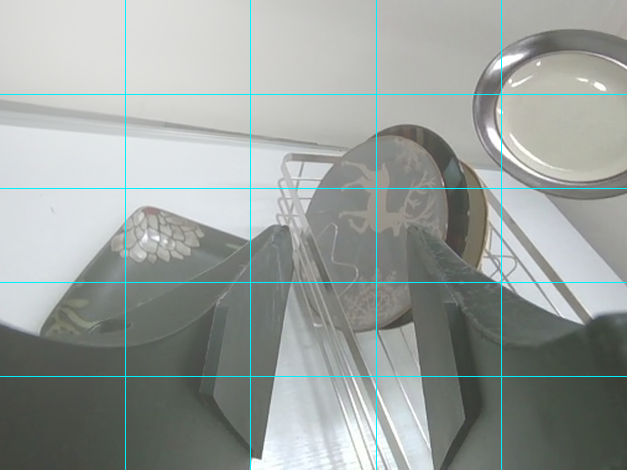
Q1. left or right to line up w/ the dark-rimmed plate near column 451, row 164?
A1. Right, as far as I can tell.

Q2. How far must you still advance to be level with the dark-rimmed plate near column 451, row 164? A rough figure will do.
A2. Something like 0.22 m.

